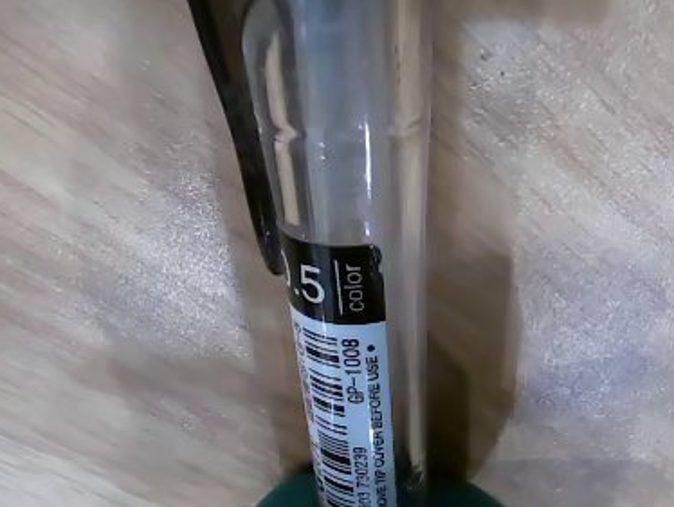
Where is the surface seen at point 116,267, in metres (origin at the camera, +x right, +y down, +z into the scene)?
(-0.040, 0.003, 0.115)

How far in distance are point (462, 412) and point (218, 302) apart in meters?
0.051

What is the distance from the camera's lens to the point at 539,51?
0.099 m

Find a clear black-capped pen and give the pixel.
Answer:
[350,228]

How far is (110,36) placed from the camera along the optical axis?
0.334ft

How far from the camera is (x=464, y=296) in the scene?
0.112 meters

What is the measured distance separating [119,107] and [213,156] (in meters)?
0.016

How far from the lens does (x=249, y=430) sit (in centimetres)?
12.4

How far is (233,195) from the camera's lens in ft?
0.355

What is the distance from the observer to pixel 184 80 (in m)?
0.103

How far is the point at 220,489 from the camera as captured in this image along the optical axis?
0.425ft

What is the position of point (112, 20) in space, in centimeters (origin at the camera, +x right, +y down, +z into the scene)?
(-3.4, -3.5, 10.1)

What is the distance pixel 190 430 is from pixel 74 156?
0.056 m

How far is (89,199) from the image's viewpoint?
0.363 feet
